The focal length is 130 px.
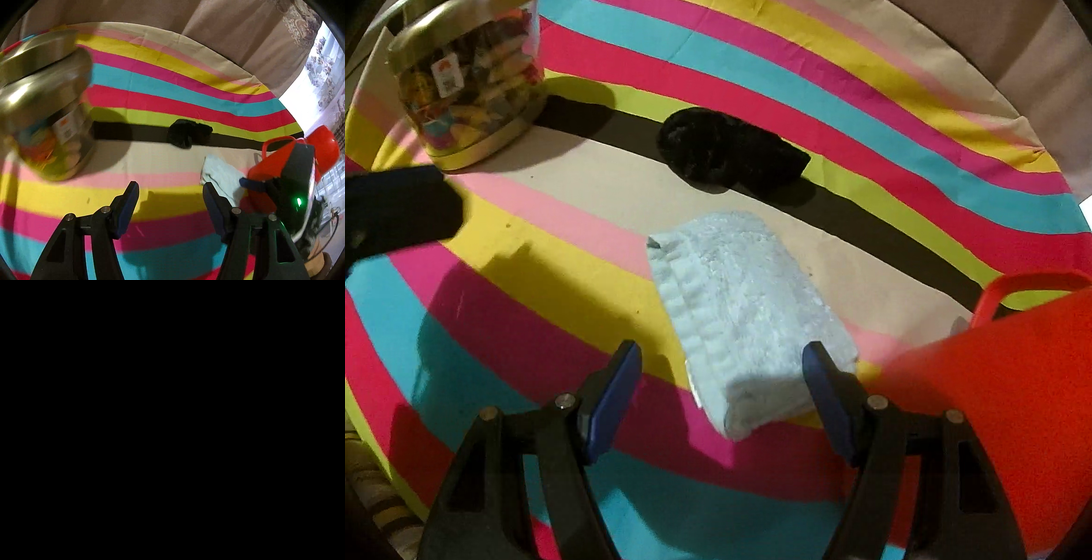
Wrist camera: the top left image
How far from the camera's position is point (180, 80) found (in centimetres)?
37.8

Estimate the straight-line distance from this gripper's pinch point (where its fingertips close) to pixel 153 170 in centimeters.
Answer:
7.8

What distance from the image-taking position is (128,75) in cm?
30.1

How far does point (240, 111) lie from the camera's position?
458 mm

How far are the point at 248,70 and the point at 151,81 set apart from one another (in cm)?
42.1

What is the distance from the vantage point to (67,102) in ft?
0.273

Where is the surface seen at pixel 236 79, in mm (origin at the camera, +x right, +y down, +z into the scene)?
(263, -276, 430)

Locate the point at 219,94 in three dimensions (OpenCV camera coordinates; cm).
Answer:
(18.6, -20.0, 44.6)

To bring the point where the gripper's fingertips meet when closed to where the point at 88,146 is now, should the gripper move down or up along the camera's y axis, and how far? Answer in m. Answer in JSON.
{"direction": "up", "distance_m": 0.038}

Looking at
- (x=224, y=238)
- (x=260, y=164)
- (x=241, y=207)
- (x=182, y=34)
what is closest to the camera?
(x=224, y=238)

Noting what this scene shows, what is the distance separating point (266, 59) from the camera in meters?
0.341

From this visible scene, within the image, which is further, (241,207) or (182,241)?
(241,207)

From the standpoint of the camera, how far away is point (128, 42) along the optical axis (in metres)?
0.265

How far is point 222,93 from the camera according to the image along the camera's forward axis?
0.449 m

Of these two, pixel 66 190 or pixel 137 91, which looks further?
pixel 137 91

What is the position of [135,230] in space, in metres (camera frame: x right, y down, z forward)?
(-0.044, 0.104, 0.142)

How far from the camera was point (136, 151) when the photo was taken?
213mm

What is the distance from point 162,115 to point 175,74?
0.177 metres

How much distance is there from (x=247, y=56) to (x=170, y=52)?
320 mm

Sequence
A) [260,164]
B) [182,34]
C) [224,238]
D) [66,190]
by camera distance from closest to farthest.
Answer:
[224,238], [66,190], [260,164], [182,34]

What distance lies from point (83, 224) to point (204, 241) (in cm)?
17.2

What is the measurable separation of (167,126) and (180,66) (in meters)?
0.227

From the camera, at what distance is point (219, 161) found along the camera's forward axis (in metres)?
0.222

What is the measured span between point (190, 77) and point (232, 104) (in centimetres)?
19.7

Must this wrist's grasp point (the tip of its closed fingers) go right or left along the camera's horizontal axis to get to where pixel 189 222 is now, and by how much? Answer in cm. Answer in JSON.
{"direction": "right", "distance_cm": 2.8}

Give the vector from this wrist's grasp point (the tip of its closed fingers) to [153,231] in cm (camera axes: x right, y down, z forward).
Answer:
(-2.2, 7.3, 1.9)

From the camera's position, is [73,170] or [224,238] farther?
[73,170]
